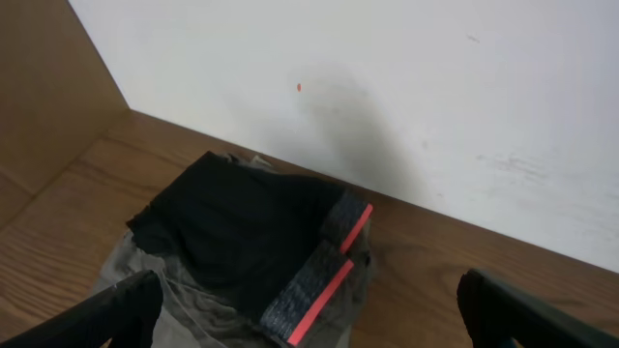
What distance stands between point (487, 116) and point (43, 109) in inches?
23.53

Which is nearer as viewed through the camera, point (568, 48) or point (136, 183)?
point (568, 48)

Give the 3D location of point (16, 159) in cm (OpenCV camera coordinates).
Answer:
(-42.2, -2.1, 44.4)

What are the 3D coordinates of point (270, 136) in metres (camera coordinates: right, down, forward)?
(-0.068, -0.062, 0.514)

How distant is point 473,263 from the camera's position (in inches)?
18.10

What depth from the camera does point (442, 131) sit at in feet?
1.258

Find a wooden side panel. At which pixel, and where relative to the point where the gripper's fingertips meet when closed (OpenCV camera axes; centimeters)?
(44, 86), offset (-38.2, -16.0, 34.9)

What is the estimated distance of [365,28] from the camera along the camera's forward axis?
32.3 centimetres

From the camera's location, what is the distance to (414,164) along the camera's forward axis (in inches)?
17.50

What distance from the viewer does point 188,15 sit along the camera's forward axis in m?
0.388

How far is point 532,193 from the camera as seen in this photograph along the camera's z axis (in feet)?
1.328

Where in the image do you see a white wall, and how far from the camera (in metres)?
(386,86), 0.365 metres

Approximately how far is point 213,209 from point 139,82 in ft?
0.978

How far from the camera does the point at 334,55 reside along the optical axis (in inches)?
14.12

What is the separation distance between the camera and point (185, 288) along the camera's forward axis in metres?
0.351

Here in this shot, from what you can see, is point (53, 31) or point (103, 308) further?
point (53, 31)

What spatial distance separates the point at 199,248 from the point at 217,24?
0.887ft

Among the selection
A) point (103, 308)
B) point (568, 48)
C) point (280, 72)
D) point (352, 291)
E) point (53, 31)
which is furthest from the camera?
point (53, 31)

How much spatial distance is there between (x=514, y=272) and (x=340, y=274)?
28.3cm
